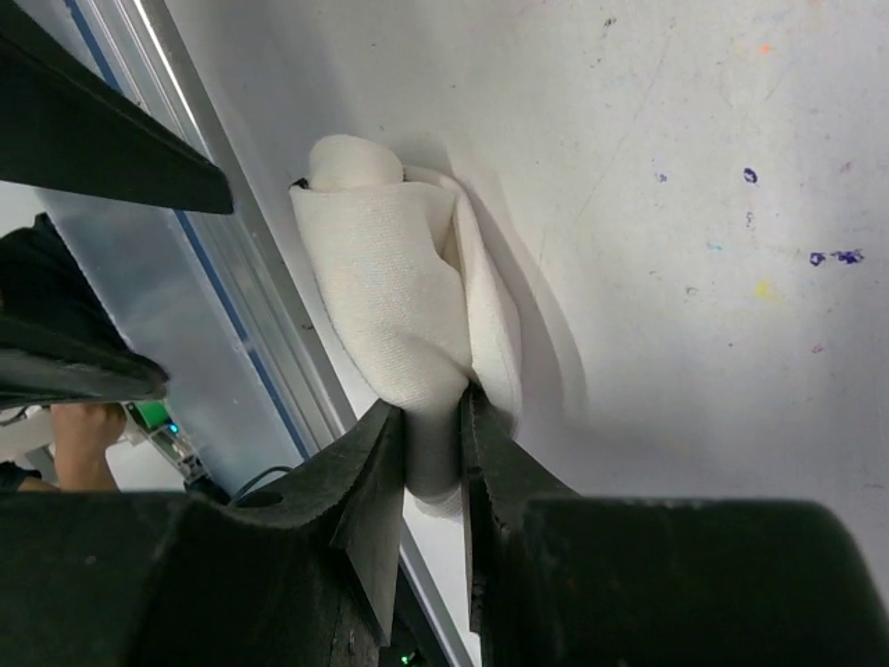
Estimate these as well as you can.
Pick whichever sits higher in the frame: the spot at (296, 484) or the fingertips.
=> the fingertips
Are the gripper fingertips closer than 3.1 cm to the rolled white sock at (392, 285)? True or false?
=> false
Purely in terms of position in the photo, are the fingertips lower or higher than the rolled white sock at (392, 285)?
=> lower
